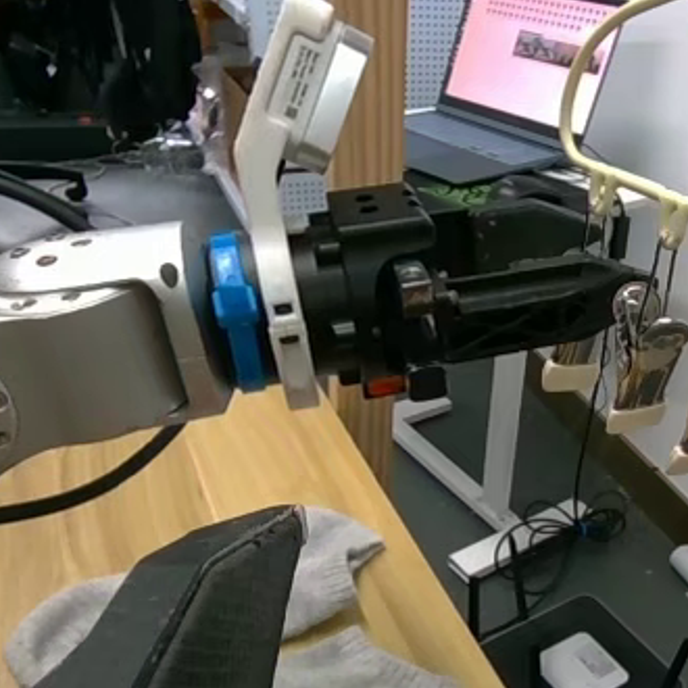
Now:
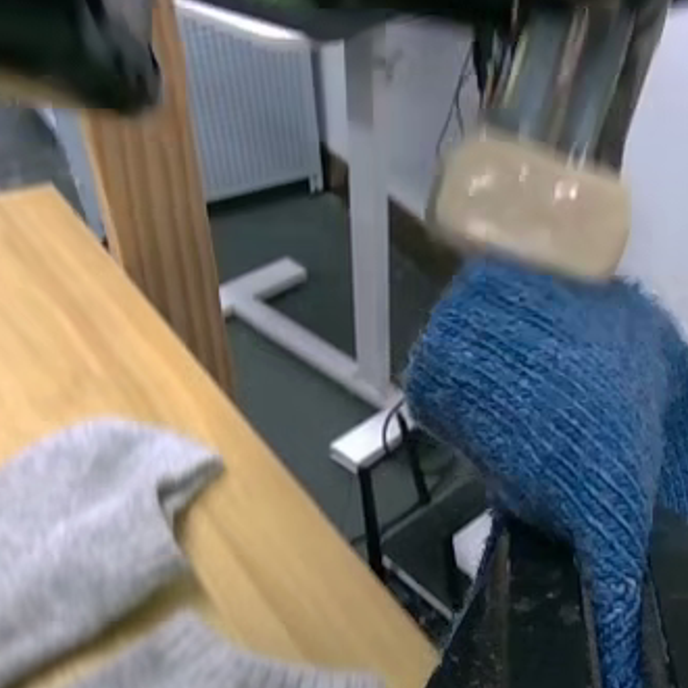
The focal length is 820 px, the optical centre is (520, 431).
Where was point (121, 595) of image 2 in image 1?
[321, 611]
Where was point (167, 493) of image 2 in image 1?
[352, 557]
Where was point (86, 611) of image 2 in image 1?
[300, 617]
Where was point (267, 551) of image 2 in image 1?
[405, 602]
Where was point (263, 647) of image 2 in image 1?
[396, 655]
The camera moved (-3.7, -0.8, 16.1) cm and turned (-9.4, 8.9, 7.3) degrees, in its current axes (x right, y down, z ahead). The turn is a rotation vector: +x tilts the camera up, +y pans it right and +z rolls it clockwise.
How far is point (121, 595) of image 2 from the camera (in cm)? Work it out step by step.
In image 1: (321, 611)
Lens distortion: small
Corrected for the turn = (321, 611) rotated by (9.4, -8.9, -7.3) degrees = (204, 512)
Disparity in x = 204 - 121 = 83 px
Pixels from centre = 204 - 520 = -316 px
Depth = (focal length * move right - pixels from centre * move ahead) / disparity = (820 * (-3.7) - (-316) * 16.1) / 83 = (-3034 - (-5087.6)) / 83 = 2053.6 / 83 = 24.7 cm
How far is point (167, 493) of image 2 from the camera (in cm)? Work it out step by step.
In image 1: (352, 557)
Lens distortion: small
Corrected for the turn = (352, 557) rotated by (9.4, -8.9, -7.3) degrees = (227, 453)
Disparity in x = 227 - 167 = 60 px
Pixels from centre = 227 - 520 = -293 px
Depth = (focal length * move right - pixels from centre * move ahead) / disparity = (820 * (-3.7) - (-293) * 16.1) / 60 = (-3034 - (-4717.3)) / 60 = 1683.3 / 60 = 28.1 cm
